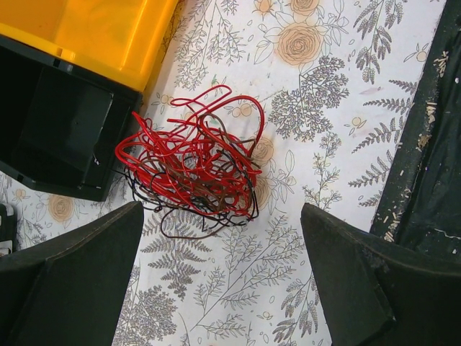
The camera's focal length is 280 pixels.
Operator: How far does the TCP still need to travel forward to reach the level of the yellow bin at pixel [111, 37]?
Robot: 10 inches
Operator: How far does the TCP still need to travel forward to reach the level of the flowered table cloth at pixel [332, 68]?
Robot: 6 inches
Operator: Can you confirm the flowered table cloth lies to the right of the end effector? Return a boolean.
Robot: True
